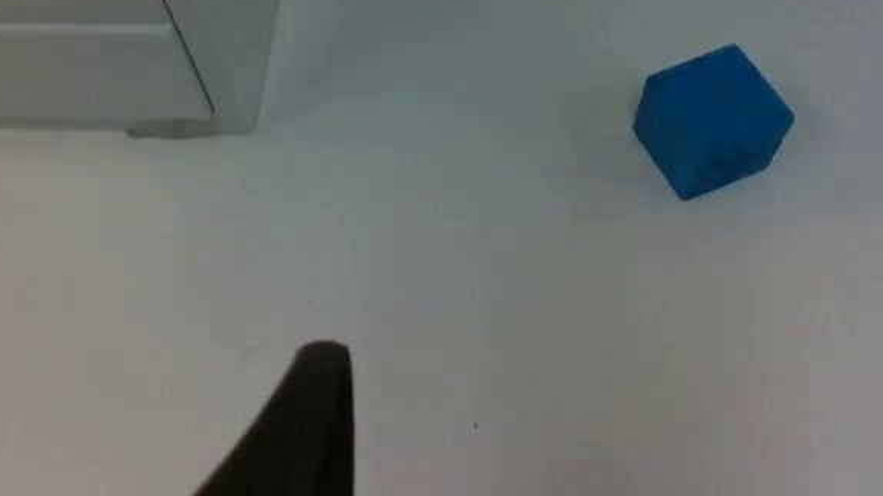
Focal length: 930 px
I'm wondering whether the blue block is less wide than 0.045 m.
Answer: No
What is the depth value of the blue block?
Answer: 0.442 m or so.
